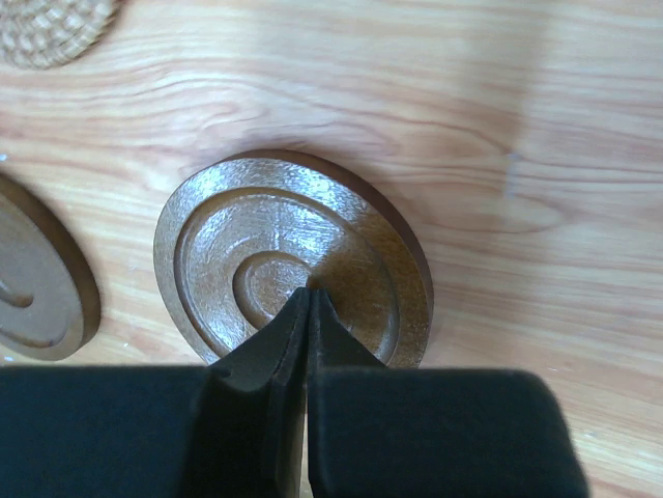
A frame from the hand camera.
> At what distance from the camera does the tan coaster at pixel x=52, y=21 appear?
0.134 metres
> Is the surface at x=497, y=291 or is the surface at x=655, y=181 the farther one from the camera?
the surface at x=497, y=291
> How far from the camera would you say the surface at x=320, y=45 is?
0.116 metres
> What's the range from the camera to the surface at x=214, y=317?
0.164 metres
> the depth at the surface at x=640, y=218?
0.109 metres
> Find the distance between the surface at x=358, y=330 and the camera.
0.143 metres
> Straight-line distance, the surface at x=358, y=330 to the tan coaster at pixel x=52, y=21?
0.148 metres
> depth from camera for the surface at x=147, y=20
0.129 metres
